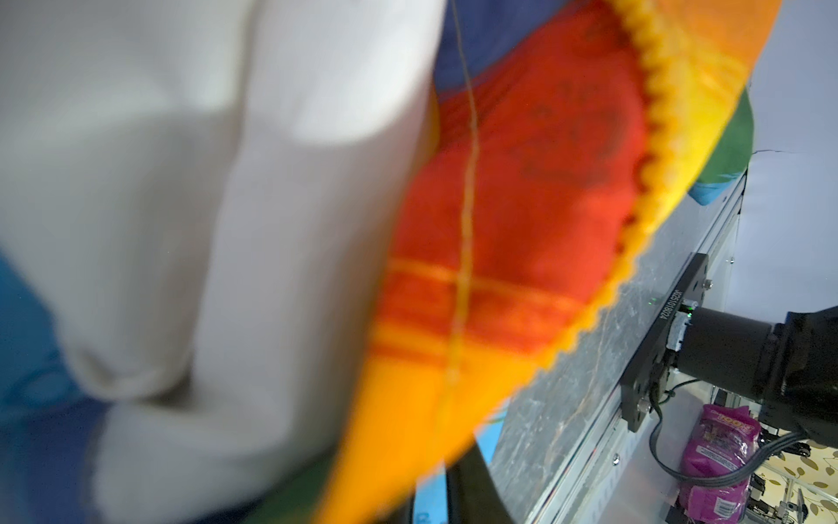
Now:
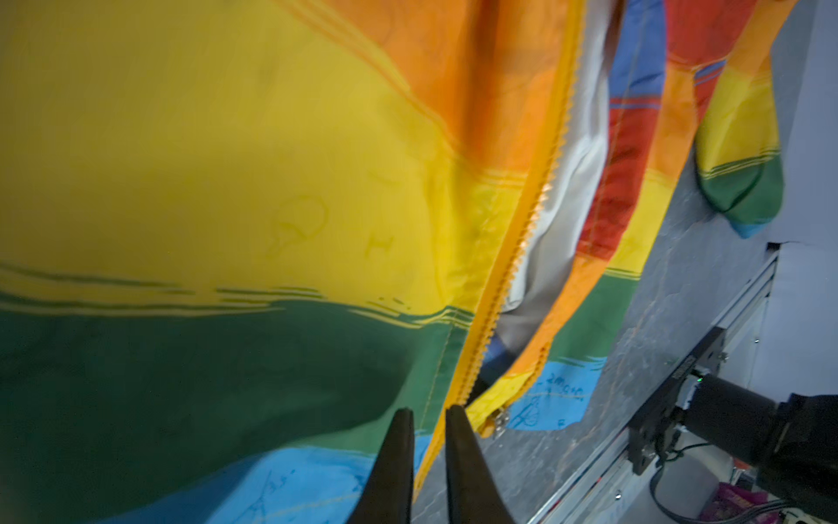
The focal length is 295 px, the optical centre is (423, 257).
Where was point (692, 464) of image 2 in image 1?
[681, 398]
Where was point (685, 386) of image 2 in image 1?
[675, 325]
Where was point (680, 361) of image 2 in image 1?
[666, 299]
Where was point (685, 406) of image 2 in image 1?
[677, 348]
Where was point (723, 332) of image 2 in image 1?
[705, 257]
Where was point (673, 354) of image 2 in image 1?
[659, 291]
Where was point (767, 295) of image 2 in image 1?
[739, 212]
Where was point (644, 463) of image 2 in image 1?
[640, 419]
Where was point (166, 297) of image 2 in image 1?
out of view
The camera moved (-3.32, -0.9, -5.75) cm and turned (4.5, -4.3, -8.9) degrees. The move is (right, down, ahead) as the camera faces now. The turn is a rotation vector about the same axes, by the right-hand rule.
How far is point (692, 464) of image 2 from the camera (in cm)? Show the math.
Same point in image 1: (681, 398)
Lens distortion: small, but non-square pixels can throw off triangulation
Depth by eye: about 43.1 cm
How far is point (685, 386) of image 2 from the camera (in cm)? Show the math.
Same point in image 1: (675, 325)
Lens distortion: small
Corrected for the turn = (675, 325) rotated by (-4.5, 4.3, 8.9) degrees = (707, 400)
Shift in x = 707 - 685 = 22 px
Pixels from centre = 707 - 423 = 284 px
Depth = (focal length * move right - pixels from centre * move ahead) / shift = (295 * (-3.32) - 284 * (-5.75)) / 22 = (-979.4 - (-1633)) / 22 = 653.6 / 22 = 29.7 cm
